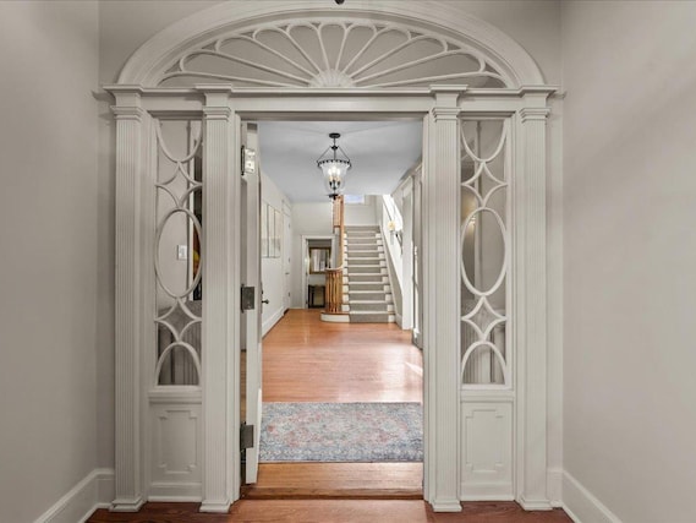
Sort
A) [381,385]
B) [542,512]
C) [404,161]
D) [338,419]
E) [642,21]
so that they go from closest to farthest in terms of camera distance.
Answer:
[642,21] < [542,512] < [338,419] < [381,385] < [404,161]

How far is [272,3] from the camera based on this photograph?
6.83 feet

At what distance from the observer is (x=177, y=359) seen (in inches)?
84.1

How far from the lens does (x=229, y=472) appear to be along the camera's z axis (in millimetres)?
2038

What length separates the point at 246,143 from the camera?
86.9 inches

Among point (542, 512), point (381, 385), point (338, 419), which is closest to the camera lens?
point (542, 512)

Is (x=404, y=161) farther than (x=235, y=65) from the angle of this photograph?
Yes

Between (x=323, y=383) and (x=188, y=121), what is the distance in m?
2.81

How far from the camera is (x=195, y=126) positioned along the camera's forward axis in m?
2.13

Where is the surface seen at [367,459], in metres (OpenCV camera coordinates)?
(0.12, 1.22, 2.52)

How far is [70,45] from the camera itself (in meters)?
1.88

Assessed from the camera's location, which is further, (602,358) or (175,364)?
(175,364)

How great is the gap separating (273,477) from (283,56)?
229 centimetres

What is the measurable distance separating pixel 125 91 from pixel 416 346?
481 centimetres

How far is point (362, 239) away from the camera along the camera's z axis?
11086 mm

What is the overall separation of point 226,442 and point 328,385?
2068 millimetres

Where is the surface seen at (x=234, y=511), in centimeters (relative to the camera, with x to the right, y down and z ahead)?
(-56, 123, 200)

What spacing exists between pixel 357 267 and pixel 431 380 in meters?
7.88

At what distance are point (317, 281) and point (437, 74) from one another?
413 inches

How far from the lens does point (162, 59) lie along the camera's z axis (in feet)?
6.83

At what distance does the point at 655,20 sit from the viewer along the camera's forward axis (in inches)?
58.5

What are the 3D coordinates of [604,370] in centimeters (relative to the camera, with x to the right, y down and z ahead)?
(111, 47, 176)
